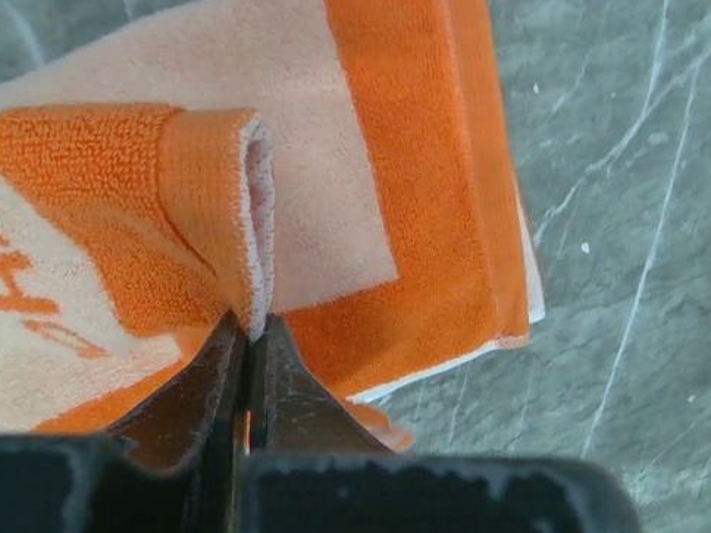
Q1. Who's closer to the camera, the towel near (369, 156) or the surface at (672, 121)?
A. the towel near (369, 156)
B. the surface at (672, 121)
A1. A

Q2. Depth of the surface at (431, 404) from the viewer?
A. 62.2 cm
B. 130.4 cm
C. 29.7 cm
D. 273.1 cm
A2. C

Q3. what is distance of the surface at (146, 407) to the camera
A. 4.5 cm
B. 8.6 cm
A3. B

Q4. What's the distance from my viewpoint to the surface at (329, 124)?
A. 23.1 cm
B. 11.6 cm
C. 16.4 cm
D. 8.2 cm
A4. A

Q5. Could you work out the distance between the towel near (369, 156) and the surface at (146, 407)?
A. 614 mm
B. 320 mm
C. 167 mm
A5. C

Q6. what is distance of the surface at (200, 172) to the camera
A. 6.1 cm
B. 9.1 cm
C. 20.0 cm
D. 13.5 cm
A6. D

